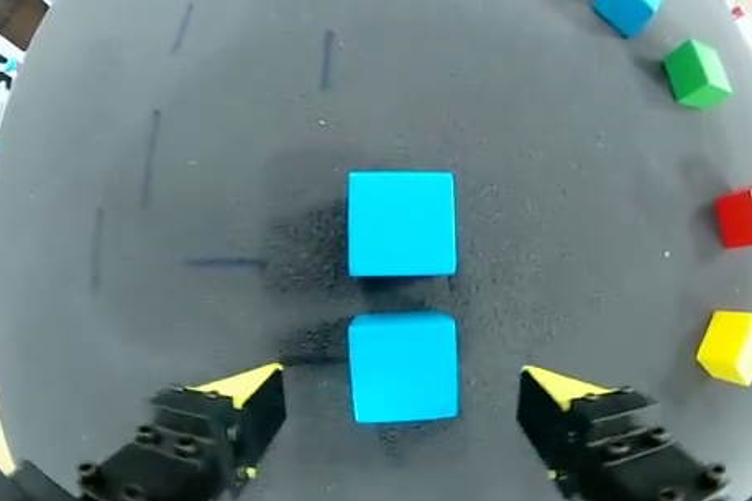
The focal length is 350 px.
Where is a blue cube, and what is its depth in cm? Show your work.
Location: (401, 352)
Opposite edges: (349, 369), (458, 365)
Size in pixels = √((458 - 349)² + (369 - 365)²) = 109 px
Real size ≈ 3.1 cm
Distance = focal length · real size / size in pixels = 350 · 3.1 / 109 = 10.0 cm
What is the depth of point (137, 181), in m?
0.122
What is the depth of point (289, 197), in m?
0.125
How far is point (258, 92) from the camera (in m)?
0.128
